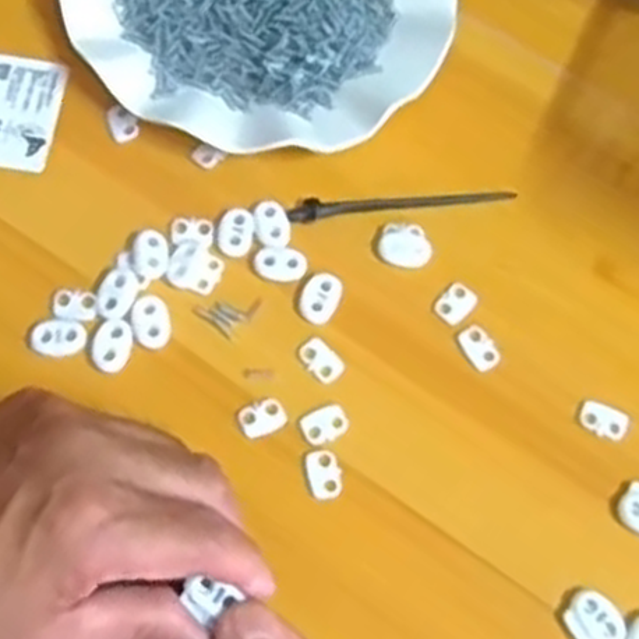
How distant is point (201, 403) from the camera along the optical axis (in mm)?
446

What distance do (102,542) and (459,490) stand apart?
180mm

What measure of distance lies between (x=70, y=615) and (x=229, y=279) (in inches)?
6.57

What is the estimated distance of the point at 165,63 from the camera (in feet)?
1.594

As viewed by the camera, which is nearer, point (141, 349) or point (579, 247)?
point (141, 349)

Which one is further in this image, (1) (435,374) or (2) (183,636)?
(1) (435,374)

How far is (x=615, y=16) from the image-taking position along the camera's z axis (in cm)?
54.8

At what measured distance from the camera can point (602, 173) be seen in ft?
1.675

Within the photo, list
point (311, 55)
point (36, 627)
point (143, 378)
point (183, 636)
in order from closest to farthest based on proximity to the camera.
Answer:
point (36, 627)
point (183, 636)
point (143, 378)
point (311, 55)

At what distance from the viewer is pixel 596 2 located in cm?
54.9

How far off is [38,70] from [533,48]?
23.9 centimetres

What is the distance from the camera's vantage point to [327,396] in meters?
0.455

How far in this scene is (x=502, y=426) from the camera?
1.521 ft

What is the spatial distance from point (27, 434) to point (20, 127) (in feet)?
0.636

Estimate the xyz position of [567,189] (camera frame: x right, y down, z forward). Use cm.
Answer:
(11.2, -6.0, 50.5)

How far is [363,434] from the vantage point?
0.458 meters

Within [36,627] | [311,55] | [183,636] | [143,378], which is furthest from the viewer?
[311,55]

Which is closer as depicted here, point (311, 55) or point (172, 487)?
point (172, 487)

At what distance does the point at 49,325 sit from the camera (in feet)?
1.458

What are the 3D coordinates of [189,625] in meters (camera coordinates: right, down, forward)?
(-0.043, 0.099, 0.365)

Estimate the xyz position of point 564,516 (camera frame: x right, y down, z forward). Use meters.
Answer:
(0.096, 0.077, 0.455)

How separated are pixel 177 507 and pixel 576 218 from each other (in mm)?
249

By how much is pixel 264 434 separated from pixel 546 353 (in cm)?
12.6
